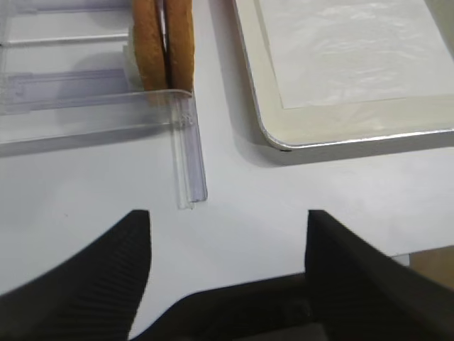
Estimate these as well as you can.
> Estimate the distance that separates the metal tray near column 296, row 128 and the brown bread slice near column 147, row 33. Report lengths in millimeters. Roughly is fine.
Just about 162mm.
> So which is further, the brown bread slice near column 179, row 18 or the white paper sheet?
I'd go with the white paper sheet.
